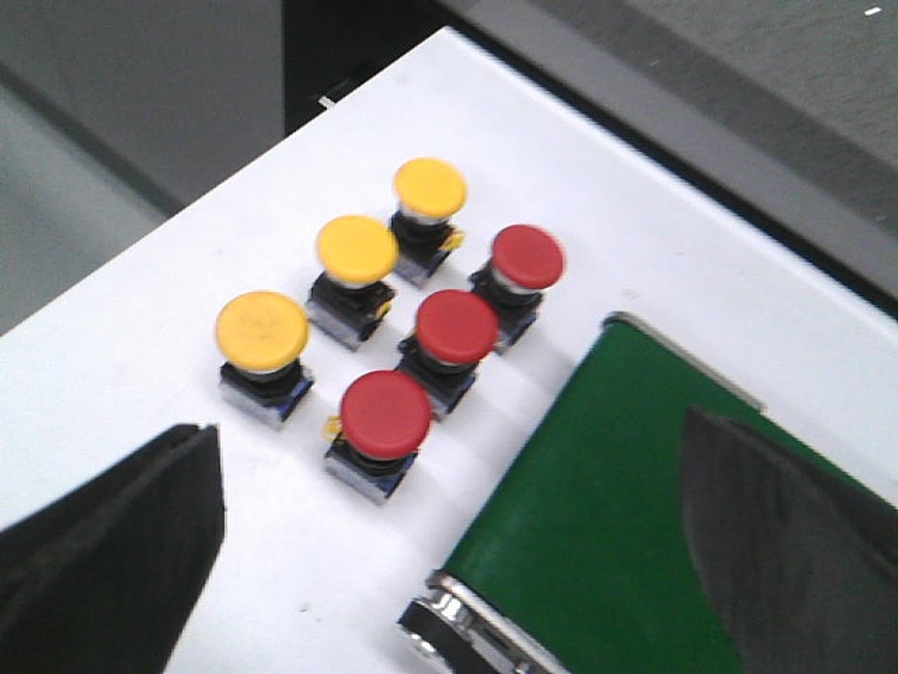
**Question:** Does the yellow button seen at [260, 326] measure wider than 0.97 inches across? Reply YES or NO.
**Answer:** YES

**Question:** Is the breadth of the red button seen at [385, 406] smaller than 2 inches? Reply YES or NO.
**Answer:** YES

